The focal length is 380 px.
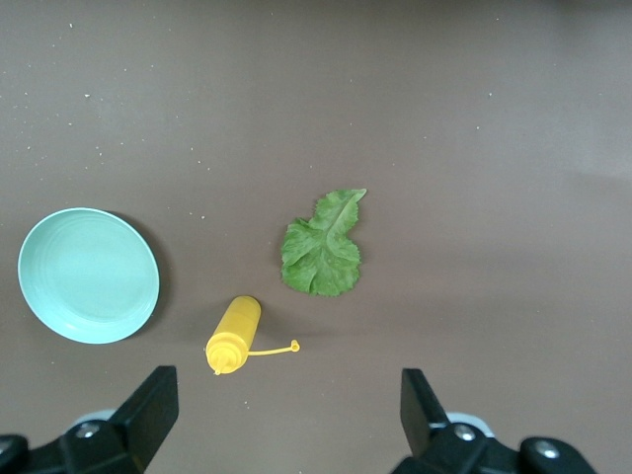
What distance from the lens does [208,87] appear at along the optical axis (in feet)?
1.677

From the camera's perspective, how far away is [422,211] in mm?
541

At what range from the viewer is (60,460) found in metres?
0.096

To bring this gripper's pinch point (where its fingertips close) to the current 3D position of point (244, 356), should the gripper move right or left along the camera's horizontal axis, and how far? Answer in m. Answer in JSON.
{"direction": "left", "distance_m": 0.073}

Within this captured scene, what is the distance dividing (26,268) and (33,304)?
0.053 meters

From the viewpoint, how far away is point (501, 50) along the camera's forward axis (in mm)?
501

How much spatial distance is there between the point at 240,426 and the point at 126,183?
16.10 inches

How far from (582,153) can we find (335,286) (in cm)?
39.0

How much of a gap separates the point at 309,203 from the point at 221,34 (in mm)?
252

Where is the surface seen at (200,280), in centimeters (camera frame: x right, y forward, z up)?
(-17.3, 56.0, -6.2)

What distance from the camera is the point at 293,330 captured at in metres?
0.574

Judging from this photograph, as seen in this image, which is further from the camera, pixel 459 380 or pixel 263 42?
pixel 459 380

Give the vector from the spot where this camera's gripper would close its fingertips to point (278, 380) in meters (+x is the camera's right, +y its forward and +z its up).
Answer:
(-0.051, 0.425, -0.159)

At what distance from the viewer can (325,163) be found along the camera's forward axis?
52.9 cm

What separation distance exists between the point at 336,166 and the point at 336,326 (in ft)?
0.772

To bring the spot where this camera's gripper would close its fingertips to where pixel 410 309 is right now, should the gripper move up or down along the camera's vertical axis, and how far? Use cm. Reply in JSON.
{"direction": "down", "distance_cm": 4.5}

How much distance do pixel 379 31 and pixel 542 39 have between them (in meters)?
0.215

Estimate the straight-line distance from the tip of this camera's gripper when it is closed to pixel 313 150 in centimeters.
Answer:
40.5

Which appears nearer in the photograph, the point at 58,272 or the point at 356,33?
the point at 356,33

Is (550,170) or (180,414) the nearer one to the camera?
(550,170)

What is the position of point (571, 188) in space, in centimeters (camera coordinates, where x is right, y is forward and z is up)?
(35.6, 53.3, 7.2)

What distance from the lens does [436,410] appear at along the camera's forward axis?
116 millimetres

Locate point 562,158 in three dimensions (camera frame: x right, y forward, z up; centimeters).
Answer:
(33.8, 52.6, 11.2)

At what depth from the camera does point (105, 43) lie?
1.647 ft

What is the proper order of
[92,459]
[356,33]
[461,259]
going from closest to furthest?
[92,459] → [356,33] → [461,259]

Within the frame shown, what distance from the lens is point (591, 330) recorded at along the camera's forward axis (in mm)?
572

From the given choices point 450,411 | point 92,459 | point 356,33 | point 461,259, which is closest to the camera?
point 92,459
